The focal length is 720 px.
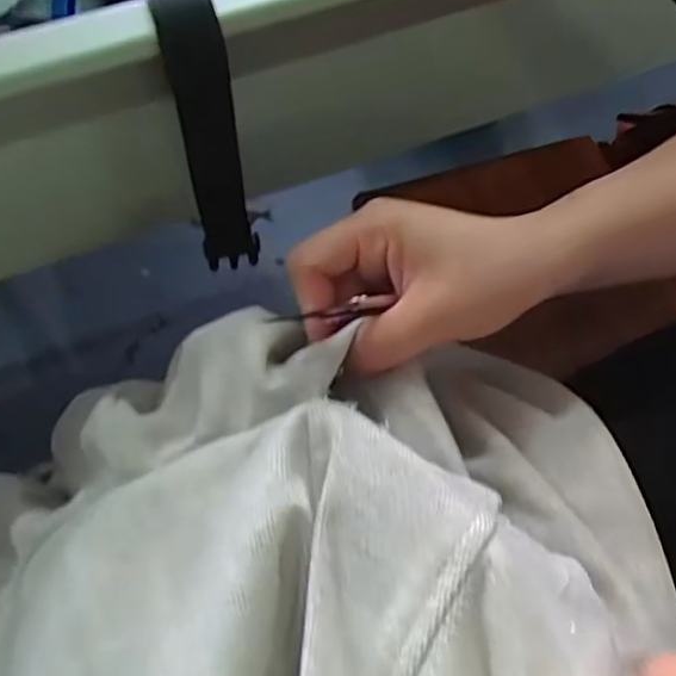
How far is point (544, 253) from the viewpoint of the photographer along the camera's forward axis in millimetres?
309

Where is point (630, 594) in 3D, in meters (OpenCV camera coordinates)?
(0.117, 0.103, 0.293)

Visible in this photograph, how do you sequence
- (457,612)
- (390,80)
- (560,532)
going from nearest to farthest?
1. (457,612)
2. (560,532)
3. (390,80)

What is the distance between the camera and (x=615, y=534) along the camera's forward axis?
30.4cm

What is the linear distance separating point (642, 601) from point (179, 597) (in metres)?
0.182

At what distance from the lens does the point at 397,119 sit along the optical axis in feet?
1.416

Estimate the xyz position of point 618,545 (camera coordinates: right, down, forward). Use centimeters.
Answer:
(11.6, 8.6, 30.2)

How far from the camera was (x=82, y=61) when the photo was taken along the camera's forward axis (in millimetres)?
277

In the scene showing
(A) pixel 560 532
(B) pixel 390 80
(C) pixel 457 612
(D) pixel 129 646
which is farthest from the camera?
(B) pixel 390 80

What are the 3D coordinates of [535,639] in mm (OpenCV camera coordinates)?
(64, 97, 235)

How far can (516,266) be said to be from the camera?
303mm

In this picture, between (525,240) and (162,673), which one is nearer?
(162,673)

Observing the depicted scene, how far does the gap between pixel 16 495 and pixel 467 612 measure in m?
0.234

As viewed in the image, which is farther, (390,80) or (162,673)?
(390,80)

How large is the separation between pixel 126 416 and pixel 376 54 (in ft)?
0.729

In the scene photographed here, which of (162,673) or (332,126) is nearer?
(162,673)

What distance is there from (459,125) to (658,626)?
303 mm

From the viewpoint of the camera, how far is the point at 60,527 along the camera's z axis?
0.305 meters

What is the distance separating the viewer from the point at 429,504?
249 millimetres

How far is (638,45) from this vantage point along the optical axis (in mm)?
439

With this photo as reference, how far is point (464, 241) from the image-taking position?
0.986 ft

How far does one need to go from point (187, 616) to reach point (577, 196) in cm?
24.6

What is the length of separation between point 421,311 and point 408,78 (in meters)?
0.174
